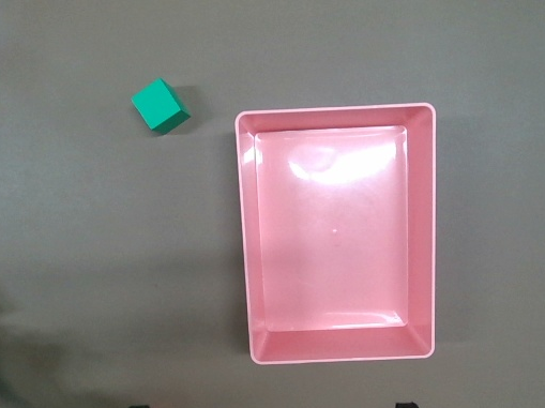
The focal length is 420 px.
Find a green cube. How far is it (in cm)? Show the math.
Pixel: (156, 102)
Endpoints: (144, 118), (177, 95)
Size in pixels = √((177 − 144)² + (118 − 95)²) = 40 px
Real size ≈ 5.4 cm
Depth = focal length × real size / size in pixels = 420 × 5.4 / 40 = 56.7 cm
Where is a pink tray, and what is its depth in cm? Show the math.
Pixel: (337, 181)
Endpoints: (245, 238), (434, 229)
Size in pixels = √((434 − 245)² + (238 − 229)²) = 189 px
Real size ≈ 24.8 cm
Depth = focal length × real size / size in pixels = 420 × 24.8 / 189 = 55.1 cm
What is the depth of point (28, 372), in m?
0.66
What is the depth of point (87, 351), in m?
0.66
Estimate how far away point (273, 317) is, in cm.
64.4
